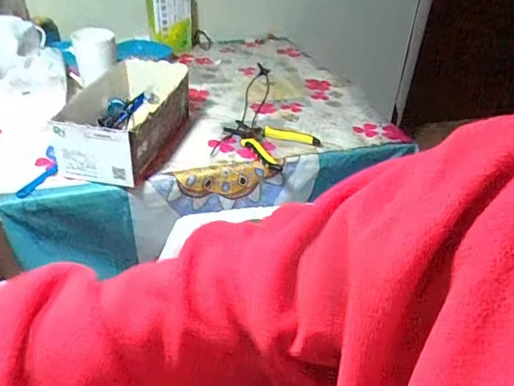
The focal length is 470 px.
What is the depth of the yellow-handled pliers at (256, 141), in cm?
81.3
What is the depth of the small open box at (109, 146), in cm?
76.8
